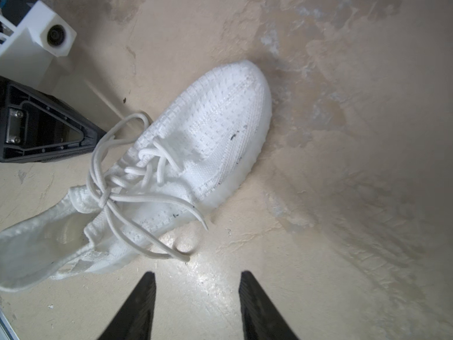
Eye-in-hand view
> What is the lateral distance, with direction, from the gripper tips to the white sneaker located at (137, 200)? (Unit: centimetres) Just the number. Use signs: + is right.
-4.4
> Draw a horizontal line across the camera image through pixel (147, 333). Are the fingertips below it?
no
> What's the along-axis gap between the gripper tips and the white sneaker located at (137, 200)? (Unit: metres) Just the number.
0.063
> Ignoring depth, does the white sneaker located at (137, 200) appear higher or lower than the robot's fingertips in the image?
higher
